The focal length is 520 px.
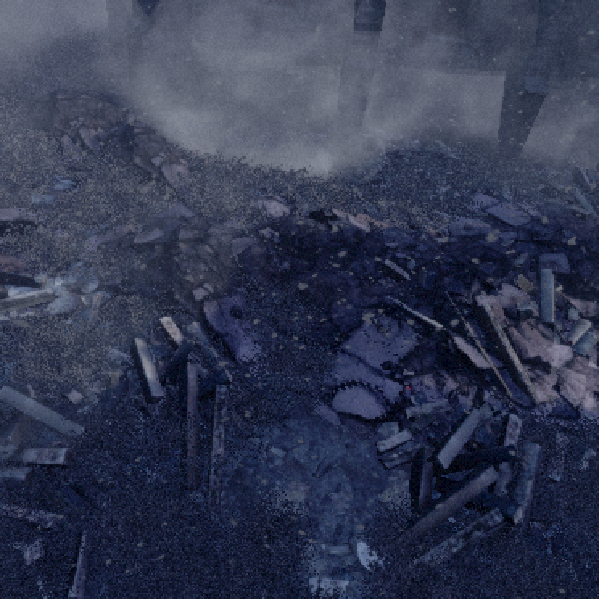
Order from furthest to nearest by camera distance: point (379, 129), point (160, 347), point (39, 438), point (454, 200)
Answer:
point (379, 129), point (454, 200), point (160, 347), point (39, 438)

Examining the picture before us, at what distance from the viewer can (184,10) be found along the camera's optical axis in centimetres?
1233

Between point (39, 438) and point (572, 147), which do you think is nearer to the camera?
point (39, 438)

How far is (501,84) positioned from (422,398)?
1001cm

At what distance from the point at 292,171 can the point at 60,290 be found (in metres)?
5.77

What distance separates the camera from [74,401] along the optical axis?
669 centimetres

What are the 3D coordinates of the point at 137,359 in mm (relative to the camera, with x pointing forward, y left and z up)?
(7209, 2298, -848)

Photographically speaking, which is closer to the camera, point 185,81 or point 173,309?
point 173,309

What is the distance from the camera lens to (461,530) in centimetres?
594

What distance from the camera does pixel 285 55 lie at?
13291mm

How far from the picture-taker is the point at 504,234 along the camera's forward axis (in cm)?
1080

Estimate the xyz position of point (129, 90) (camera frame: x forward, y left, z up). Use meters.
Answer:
(13.65, 4.58, 5.60)

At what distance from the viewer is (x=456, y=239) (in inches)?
415

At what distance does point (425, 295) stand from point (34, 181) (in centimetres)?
797

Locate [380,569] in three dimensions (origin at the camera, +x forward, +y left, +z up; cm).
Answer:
(558, -86, -290)

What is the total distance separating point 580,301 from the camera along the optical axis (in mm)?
9931

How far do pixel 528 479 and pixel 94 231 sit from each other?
820 centimetres

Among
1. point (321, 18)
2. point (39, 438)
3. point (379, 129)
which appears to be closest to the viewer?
point (39, 438)

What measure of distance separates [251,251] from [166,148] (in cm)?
384

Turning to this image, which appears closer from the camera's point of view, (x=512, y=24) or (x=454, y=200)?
(x=454, y=200)

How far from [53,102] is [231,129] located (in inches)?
166

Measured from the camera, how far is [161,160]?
10943 millimetres

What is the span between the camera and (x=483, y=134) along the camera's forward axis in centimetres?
1458
